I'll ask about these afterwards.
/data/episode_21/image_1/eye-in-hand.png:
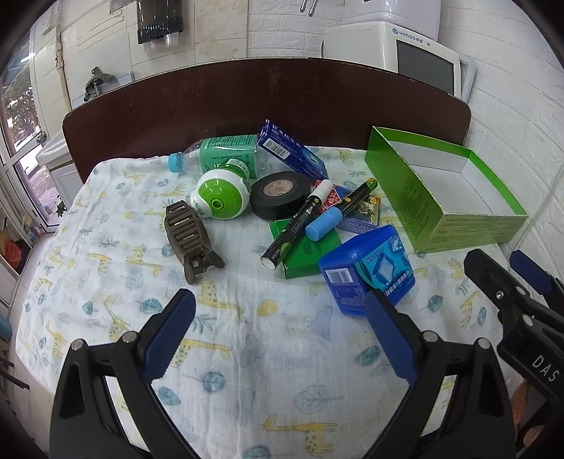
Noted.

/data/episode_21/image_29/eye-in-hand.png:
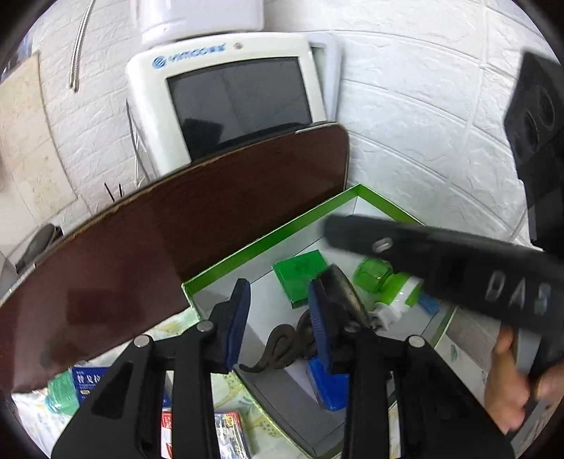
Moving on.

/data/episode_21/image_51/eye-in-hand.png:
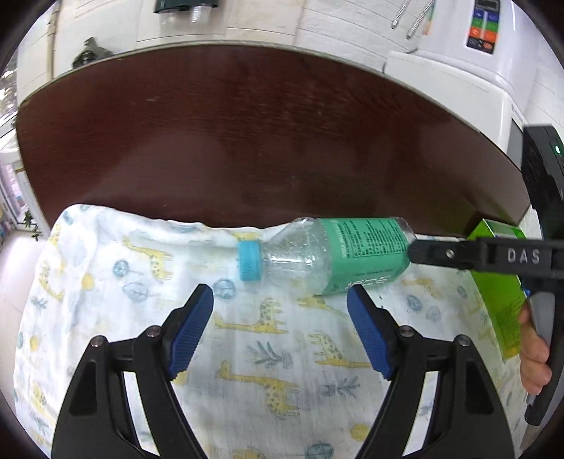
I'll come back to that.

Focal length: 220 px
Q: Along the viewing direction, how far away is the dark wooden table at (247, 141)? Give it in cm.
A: 13.9 cm
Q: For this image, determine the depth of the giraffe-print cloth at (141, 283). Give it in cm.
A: 15.0 cm
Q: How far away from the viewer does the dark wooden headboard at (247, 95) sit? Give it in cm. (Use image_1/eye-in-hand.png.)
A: 26.2 cm
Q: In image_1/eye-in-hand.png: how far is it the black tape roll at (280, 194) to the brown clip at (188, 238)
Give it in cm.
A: 11.1 cm
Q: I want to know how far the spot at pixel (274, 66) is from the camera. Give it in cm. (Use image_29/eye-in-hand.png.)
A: 18.0 cm
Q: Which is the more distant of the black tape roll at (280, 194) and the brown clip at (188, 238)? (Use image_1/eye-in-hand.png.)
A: the black tape roll
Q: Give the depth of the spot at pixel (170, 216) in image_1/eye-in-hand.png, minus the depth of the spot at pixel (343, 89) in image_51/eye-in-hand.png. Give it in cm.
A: 7.8 cm
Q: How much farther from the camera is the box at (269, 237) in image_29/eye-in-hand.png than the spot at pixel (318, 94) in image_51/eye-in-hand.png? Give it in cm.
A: 10.3 cm
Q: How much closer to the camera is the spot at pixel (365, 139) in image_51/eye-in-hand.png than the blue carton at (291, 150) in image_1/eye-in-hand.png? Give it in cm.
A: 10.1 cm
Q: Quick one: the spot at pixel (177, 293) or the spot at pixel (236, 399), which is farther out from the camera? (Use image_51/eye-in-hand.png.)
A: the spot at pixel (177, 293)
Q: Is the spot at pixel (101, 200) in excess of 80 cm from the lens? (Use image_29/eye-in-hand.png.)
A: no
